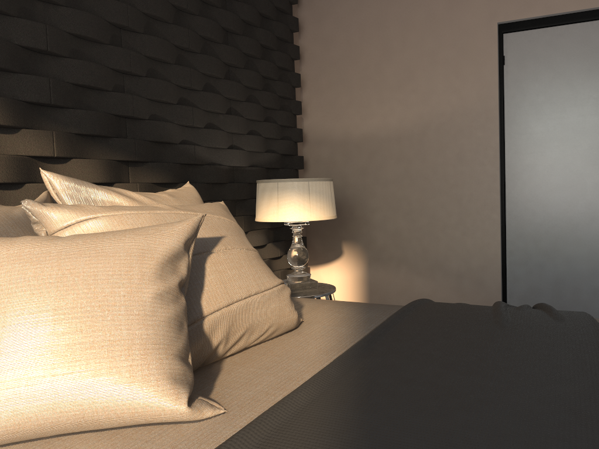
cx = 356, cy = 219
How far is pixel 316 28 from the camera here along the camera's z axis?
386 centimetres

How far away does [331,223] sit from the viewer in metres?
3.92

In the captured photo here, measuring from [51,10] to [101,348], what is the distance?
1.68 m

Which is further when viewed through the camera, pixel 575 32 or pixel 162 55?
pixel 575 32

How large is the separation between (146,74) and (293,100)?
139 centimetres

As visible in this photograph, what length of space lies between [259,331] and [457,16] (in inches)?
111

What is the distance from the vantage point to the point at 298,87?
376 cm

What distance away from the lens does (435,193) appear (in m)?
3.59

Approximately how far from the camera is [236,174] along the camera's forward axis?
10.2 feet

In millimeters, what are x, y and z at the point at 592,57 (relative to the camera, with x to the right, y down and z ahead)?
(1463, -1002, 3186)

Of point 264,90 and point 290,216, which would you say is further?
point 264,90

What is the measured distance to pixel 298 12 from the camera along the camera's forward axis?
3919mm

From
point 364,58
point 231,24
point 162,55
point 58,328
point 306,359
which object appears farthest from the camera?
point 364,58

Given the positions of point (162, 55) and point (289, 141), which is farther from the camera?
point (289, 141)

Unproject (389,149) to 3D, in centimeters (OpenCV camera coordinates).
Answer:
(24, -50, 370)

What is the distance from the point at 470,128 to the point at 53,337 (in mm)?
2997

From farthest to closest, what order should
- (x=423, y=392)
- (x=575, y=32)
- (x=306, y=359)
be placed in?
(x=575, y=32) → (x=306, y=359) → (x=423, y=392)

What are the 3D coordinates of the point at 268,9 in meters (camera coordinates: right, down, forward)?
(-0.57, -1.38, 3.37)

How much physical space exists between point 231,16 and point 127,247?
2347 millimetres

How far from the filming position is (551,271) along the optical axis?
11.0 ft

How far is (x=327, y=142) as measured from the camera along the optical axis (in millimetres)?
3892

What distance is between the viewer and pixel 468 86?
3447mm

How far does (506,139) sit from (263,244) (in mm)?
1745
